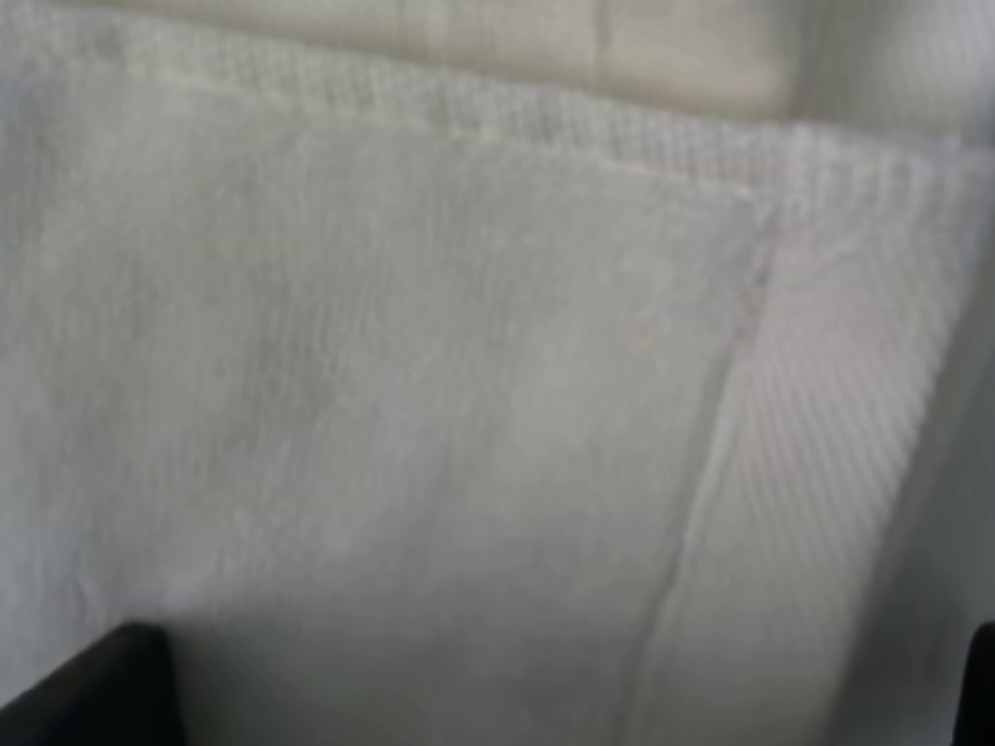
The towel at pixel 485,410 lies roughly 3.3 cm from the fingertips.
